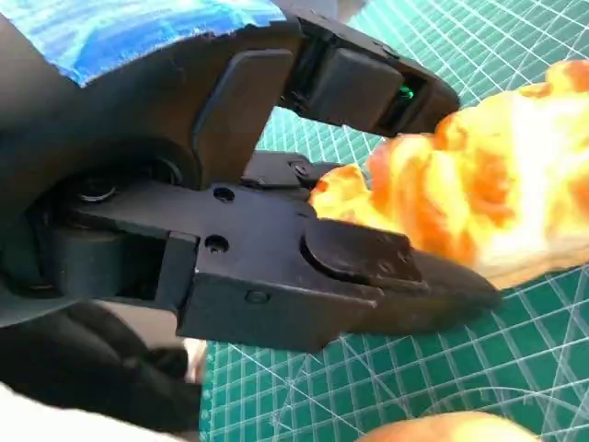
| the spot at pixel (130,226) depth from viewpoint | 0.057 meters |
| depth of the spot at pixel (149,228) | 0.058 meters |
| distance from the spot at pixel (135,298) to the spot at pixel (140,289) | 0.002 meters |
| more distant of the spot at pixel (80,295) / the spot at pixel (552,277) | the spot at pixel (552,277) |
| the spot at pixel (140,289) camera distance | 0.067 meters |
| the spot at pixel (135,298) camera distance | 0.066 meters |
| depth at the spot at pixel (583,275) | 0.110 meters |
